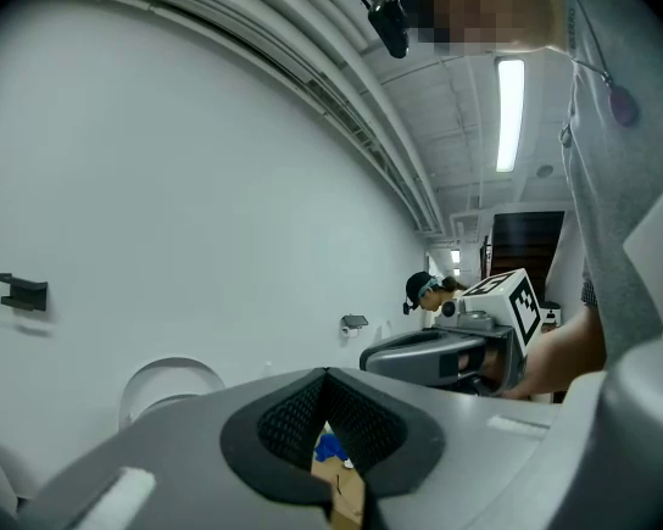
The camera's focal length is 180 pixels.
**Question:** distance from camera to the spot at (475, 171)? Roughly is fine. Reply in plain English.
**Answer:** The camera sees the spot at (475, 171) at a depth of 73 in.

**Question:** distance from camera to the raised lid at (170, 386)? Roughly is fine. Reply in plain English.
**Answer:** The camera sees the raised lid at (170, 386) at a depth of 13 in.

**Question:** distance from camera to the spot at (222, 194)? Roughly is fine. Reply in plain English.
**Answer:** The camera sees the spot at (222, 194) at a depth of 29 in.

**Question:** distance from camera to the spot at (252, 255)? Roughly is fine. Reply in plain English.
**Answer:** The camera sees the spot at (252, 255) at a depth of 33 in.

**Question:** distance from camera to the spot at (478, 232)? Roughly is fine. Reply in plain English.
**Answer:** The camera sees the spot at (478, 232) at a depth of 122 in.

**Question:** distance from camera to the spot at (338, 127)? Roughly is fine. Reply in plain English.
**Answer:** The camera sees the spot at (338, 127) at a depth of 51 in.

